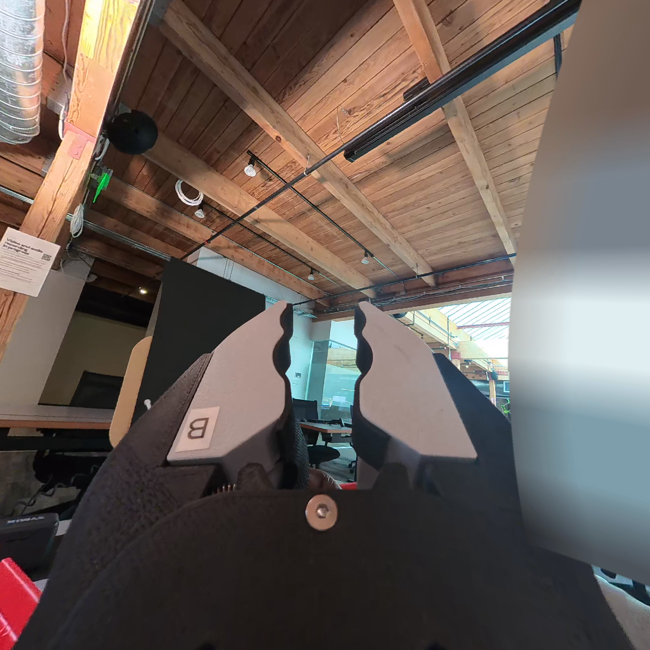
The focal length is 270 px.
Which is nearer in depth, point [114, 8] or point [430, 361]? It looks like point [430, 361] is nearer.
What's the camera's distance to point [13, 377]? Answer in cm. A rough figure will do. I'd estimate 493 cm.
Which is closer to where the photo was taken from, point [381, 257] or point [408, 98]? Point [408, 98] is nearer.
Range to point [117, 222]? Answer in cm. A rough figure will do. About 453 cm.
Distance of point [209, 25] from the lens? Answer in cm. A rough figure will do. Its depth is about 196 cm.
Distance of point [430, 361] relative to point [117, 222]? Answer in cm. A rough figure will do. The distance is about 590 cm.
Please estimate how far point [209, 25] lies from point [381, 257]. Answer in cm. A rough figure will do. Approximately 340 cm.
